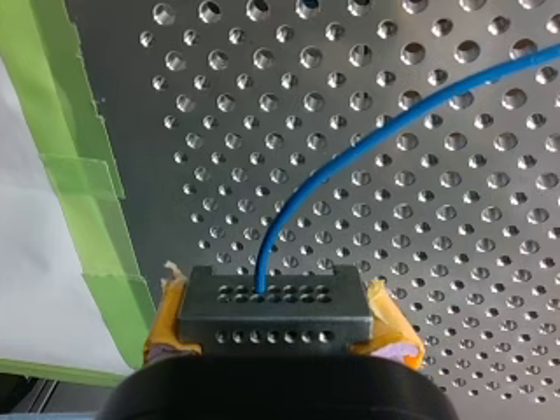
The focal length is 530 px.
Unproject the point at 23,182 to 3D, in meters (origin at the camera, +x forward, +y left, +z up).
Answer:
(0.303, 0.148, 0.016)

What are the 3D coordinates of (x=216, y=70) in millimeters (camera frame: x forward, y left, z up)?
(233, 28, 61)

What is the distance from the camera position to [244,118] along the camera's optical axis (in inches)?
9.67

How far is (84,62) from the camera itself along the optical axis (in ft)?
0.79

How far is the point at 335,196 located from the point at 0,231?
8.73 inches

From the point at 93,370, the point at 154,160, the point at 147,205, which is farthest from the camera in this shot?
the point at 93,370

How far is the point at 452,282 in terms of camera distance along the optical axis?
0.29 m

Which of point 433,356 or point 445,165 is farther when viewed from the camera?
point 433,356

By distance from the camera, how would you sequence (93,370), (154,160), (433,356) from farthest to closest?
(93,370)
(433,356)
(154,160)

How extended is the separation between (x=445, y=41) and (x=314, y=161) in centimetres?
7.8

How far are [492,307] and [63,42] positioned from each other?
256 millimetres

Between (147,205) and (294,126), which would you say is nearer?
(294,126)

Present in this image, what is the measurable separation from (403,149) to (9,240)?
0.845ft

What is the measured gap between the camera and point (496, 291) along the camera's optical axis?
0.29 m

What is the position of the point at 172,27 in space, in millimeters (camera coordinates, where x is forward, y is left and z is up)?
(224, 45, 77)

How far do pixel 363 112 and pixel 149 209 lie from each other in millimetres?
133

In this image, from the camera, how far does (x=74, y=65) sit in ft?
0.80

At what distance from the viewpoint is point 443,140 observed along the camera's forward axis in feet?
0.77

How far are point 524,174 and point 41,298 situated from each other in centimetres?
32.3

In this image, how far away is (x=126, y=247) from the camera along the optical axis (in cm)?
32.0

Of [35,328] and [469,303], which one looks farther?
[35,328]

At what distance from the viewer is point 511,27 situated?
0.20 metres

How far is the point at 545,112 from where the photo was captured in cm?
21.8
